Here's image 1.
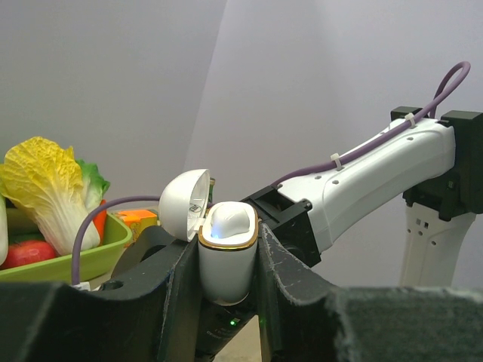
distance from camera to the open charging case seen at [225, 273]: 4.1 in
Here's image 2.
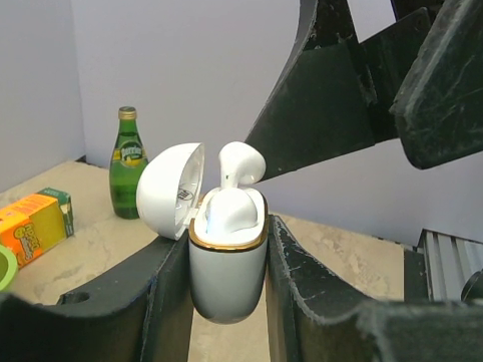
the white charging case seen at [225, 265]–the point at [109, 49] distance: 30.3 in
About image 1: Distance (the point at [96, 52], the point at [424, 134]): 27.1 in
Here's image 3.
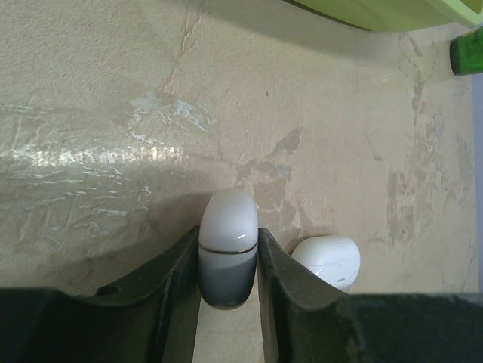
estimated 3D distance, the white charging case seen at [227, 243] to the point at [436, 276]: 16.5 in
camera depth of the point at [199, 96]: 6.0 in
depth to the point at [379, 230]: 11.4 in
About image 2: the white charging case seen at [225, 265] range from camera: 4.0 in
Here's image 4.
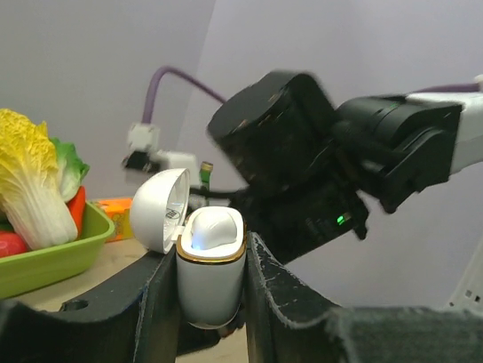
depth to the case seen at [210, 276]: 4.0 in
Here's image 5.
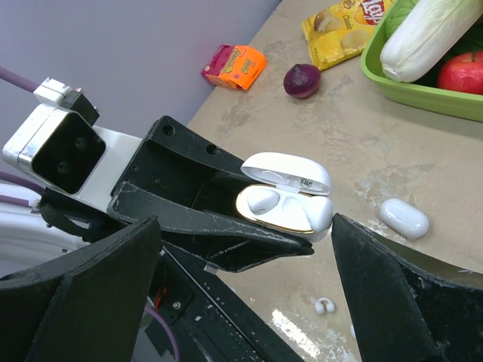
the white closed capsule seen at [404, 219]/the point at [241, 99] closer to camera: the white closed capsule seen at [404, 219]
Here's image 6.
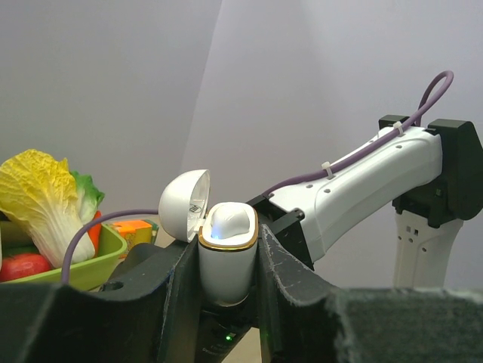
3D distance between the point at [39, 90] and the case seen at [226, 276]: 27.1 in
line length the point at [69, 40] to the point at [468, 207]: 30.1 in
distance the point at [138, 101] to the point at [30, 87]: 10.5 in
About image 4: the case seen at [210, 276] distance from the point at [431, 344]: 3.0 in
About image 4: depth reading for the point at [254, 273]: 3.8 in
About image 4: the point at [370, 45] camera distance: 29.3 in
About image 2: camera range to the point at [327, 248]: 24.9 in
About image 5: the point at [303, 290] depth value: 17.6 in
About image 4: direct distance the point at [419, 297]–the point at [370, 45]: 21.1 in
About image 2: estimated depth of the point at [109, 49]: 30.3 in
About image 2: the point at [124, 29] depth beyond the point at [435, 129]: 26.4 in
